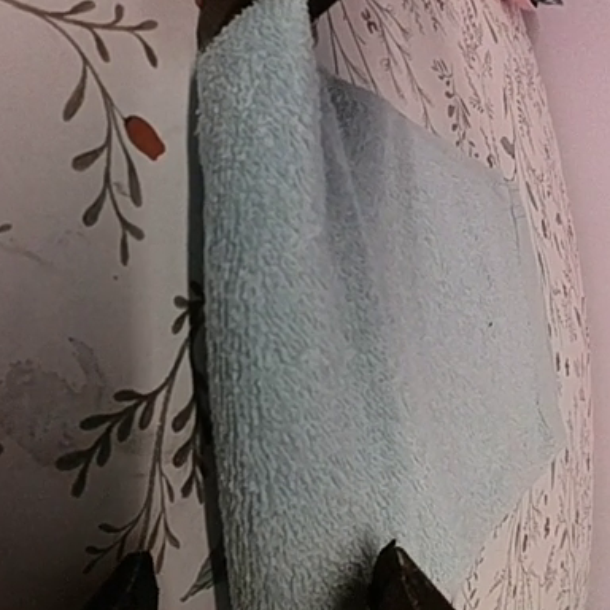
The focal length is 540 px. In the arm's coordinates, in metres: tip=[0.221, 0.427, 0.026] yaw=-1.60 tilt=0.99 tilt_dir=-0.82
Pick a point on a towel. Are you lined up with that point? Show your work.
Towel: pixel (383, 389)
Where the gripper would land if lowered straight down: (262, 575)
Offset right in the image ≈ 0.057 m
Offset up in the image ≈ 0.036 m
Image right, in the arm's axes = (cos(yaw), sin(yaw)) = (cos(-1.60), sin(-1.60)) = (-0.029, -1.000)
Image up, in the arm's axes = (-sin(yaw), cos(yaw)) = (1.000, -0.029)
Move = offset right · image right + offset up · image up = 0.057 · (-0.029, -1.000) + 0.036 · (1.000, -0.029) = (0.034, -0.058) m
Goal = tip + move = (0.221, 0.427) + (0.034, -0.058) = (0.255, 0.369) m
Distance to move = √(0.034² + (-0.058)²) = 0.067 m
Lined up (within 0.02 m)? 0.067 ≥ 0.02, so no
